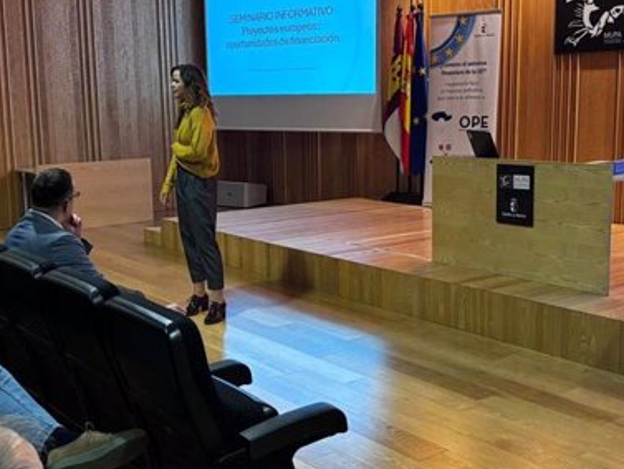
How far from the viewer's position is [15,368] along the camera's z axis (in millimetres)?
3043

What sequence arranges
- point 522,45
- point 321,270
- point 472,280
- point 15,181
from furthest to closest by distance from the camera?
point 15,181 → point 522,45 → point 321,270 → point 472,280

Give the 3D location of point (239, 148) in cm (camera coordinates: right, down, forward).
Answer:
(-89, -106, 1029)

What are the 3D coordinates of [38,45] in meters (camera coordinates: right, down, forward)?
(-2.87, -1.98, 8.81)

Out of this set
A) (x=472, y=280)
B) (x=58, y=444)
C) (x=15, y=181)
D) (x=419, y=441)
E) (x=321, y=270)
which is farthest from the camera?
(x=15, y=181)

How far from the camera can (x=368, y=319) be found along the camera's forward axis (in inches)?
205

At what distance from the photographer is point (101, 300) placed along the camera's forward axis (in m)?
2.06

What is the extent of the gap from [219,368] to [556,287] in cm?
275

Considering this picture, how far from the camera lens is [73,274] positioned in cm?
230

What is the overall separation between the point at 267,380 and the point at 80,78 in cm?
603

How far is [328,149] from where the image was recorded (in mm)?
9194

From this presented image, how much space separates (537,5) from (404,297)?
3235mm

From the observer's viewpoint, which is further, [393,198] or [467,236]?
[393,198]

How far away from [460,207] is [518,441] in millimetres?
2160

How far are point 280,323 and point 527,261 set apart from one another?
1523 millimetres

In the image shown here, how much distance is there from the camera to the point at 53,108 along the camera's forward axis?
8997mm

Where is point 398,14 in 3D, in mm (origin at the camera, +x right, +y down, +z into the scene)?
(835, -2135, 8111)

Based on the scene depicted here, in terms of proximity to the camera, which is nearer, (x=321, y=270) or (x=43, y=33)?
(x=321, y=270)

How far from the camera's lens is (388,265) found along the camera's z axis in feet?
17.8

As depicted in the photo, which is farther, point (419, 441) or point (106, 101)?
point (106, 101)

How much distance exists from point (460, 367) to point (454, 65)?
13.4ft

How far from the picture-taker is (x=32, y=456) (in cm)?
111

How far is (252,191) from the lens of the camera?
9909 mm
